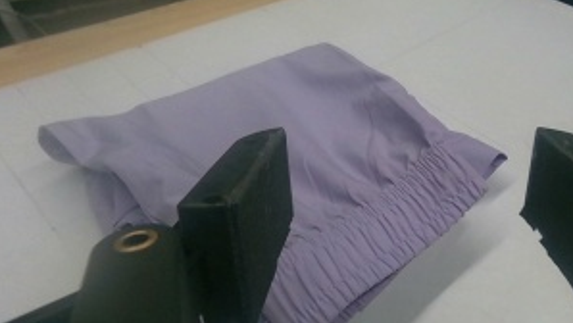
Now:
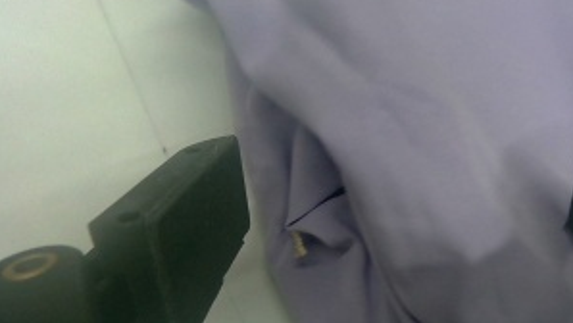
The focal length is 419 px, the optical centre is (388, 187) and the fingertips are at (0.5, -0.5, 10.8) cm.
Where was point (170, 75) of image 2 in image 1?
[59, 201]
